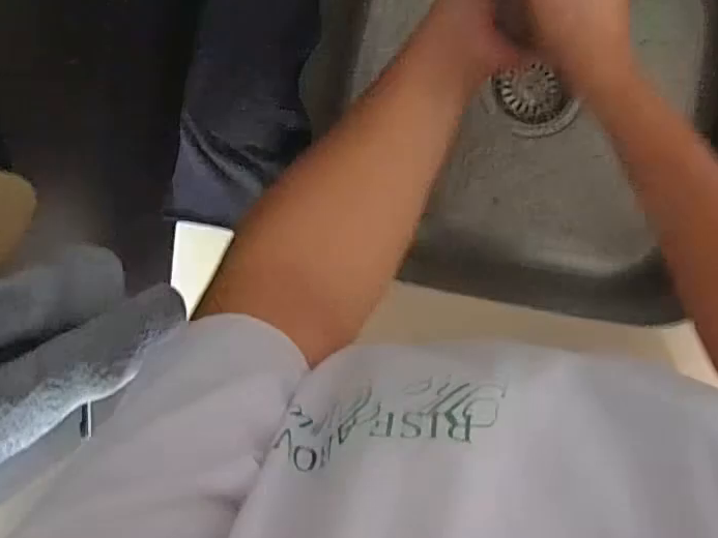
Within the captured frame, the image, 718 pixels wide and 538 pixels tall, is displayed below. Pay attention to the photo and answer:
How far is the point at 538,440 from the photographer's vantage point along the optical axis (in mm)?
201

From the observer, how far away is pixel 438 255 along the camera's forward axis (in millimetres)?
642

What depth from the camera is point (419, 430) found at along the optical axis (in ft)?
0.677

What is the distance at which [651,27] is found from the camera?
610 millimetres

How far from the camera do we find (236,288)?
1.078ft

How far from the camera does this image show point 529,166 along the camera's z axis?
631 millimetres

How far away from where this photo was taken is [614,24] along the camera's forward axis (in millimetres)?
329

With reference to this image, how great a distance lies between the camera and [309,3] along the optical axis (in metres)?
0.476

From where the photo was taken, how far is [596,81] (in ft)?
1.098
